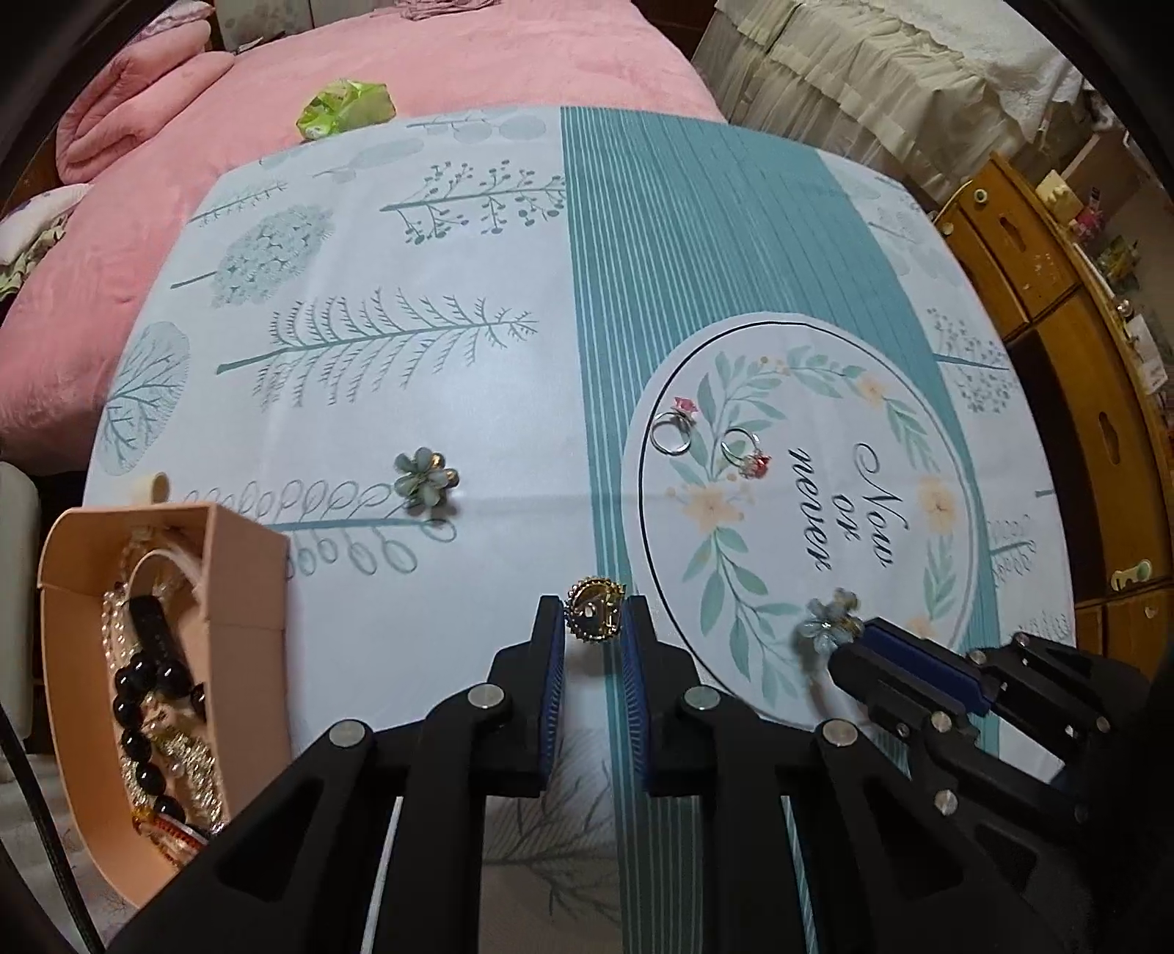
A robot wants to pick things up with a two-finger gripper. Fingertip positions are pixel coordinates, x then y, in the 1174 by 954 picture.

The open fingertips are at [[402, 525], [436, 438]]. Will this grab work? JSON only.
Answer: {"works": true}

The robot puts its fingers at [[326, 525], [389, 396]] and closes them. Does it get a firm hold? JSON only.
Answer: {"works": false, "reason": "misses"}

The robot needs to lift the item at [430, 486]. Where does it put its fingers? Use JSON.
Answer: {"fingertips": [[381, 519], [473, 450]]}

